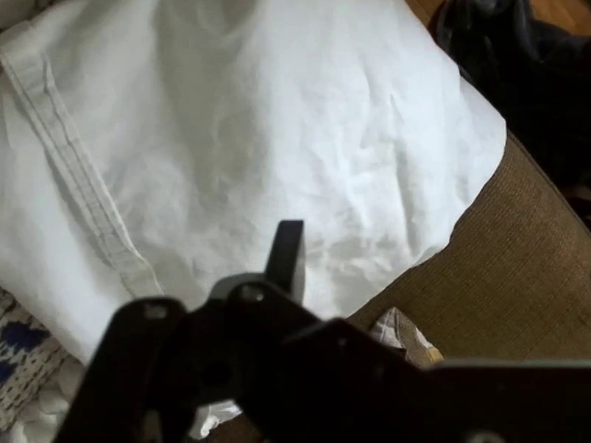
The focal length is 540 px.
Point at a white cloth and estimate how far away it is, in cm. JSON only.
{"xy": [224, 98], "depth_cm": 22.5}
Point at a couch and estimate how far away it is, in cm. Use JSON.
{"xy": [505, 266], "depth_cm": 48.1}
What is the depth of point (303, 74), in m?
0.240
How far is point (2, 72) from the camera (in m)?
0.204
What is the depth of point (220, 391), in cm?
11.5
